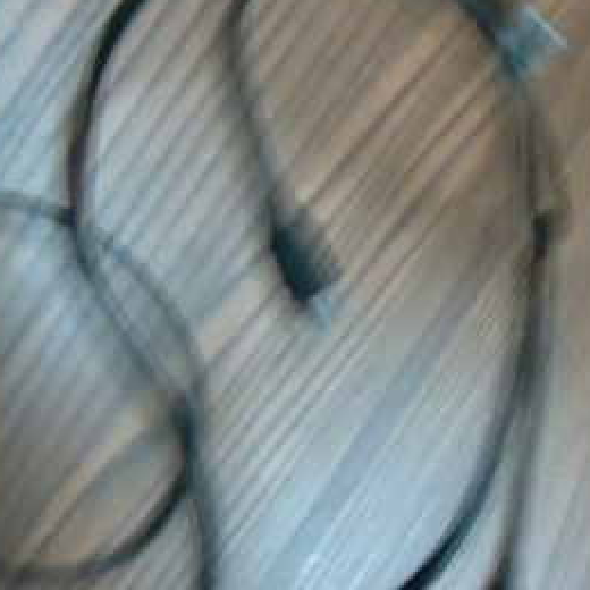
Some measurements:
Q1. Is the small plug seen at (x=302, y=255) small enough across to fit a 4 cm opening? Yes or no?
A1. Yes

Q2. Okay, and how long is the small plug seen at (x=302, y=255) (cm)?
A2. 3.6

Q3. depth of the small plug seen at (x=302, y=255)
(Unit: cm)
A3. 25.1

